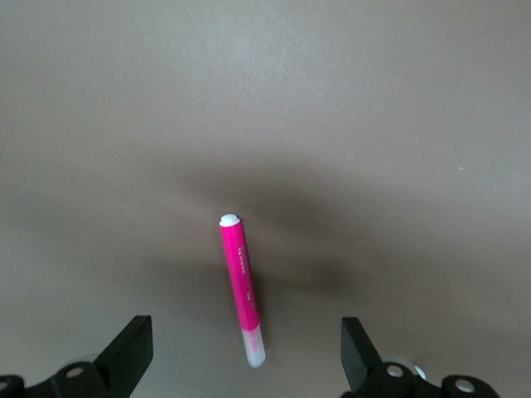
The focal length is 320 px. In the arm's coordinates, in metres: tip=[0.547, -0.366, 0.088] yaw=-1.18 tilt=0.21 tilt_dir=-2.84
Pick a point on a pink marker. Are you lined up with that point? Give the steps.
Pink marker: pixel (231, 228)
Going straight down, the gripper lands at: (257, 247)
Offset right in the picture ≈ -0.018 m
Offset up in the picture ≈ 0.019 m
Picture right, in the arm's axes = (cos(yaw), sin(yaw)) = (cos(-1.18), sin(-1.18)) = (0.381, -0.925)
Picture up, in the arm's axes = (-sin(yaw), cos(yaw)) = (0.925, 0.381)
Move = offset right × picture right + offset up × picture up = -0.018 × (0.381, -0.925) + 0.019 × (0.925, 0.381) = (0.011, 0.024) m
Target = tip + move = (0.547, -0.366) + (0.011, 0.024) = (0.558, -0.342) m
Length of the move = √(0.011² + 0.024²) = 0.026 m
Lined up (within 0.02 m)? 0.026 ≥ 0.02, so no
